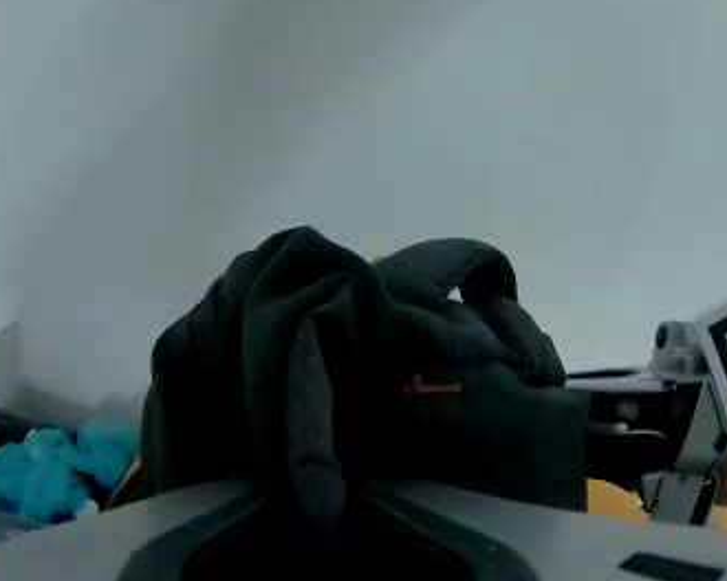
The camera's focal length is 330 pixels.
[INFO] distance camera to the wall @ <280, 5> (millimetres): 291
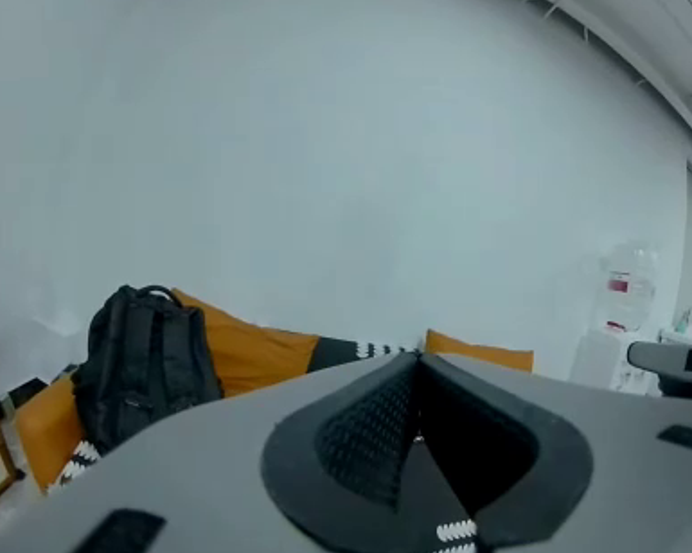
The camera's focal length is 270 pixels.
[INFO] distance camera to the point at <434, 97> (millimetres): 921
